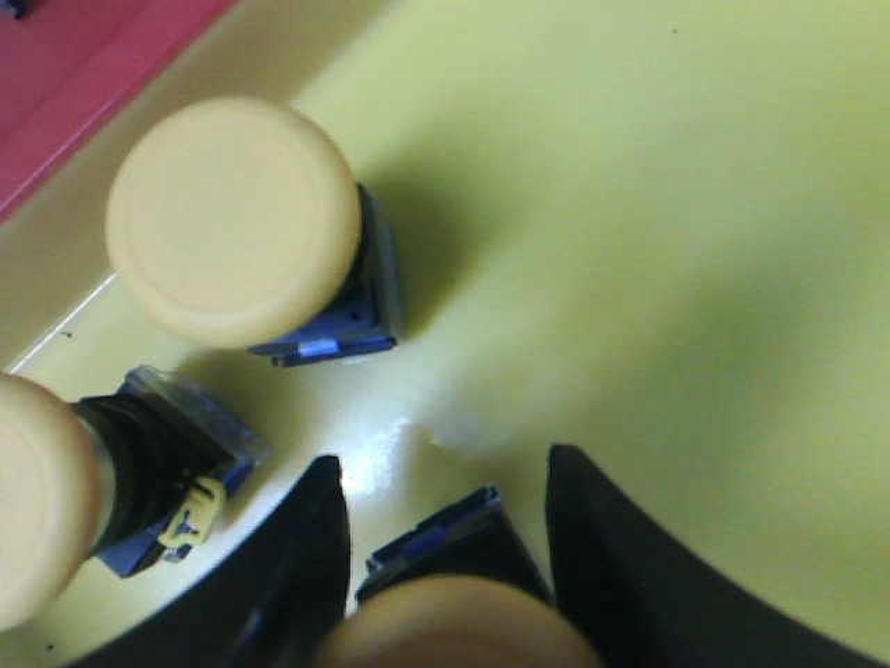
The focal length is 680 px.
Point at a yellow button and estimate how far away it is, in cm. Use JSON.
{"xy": [232, 230], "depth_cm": 10.1}
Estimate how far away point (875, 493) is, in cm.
15.3
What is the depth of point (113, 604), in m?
0.173
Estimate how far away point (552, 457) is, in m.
0.110
